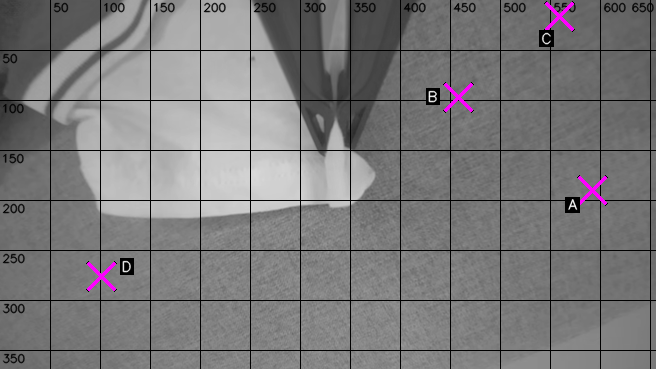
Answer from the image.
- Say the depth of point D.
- 130 millimetres
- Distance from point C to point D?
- 221 millimetres
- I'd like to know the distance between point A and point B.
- 57 millimetres
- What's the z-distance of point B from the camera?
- 87 millimetres
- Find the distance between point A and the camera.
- 86 millimetres
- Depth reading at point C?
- 78 millimetres
